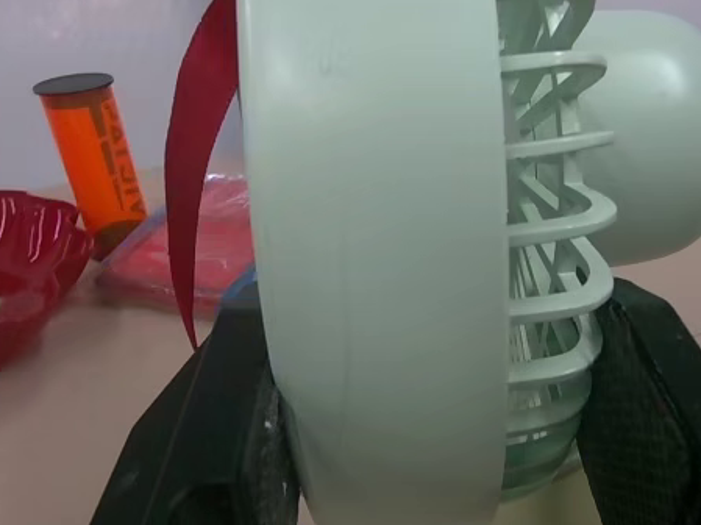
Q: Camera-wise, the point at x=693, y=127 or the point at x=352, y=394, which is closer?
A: the point at x=352, y=394
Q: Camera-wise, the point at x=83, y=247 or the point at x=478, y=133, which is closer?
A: the point at x=478, y=133
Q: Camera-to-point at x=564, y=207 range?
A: 6.9 cm
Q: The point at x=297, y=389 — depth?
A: 6.4 cm
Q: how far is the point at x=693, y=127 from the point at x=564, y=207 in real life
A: 5.0 cm
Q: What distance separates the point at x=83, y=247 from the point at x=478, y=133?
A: 39.3 cm
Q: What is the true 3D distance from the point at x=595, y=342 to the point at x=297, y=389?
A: 3.5 cm
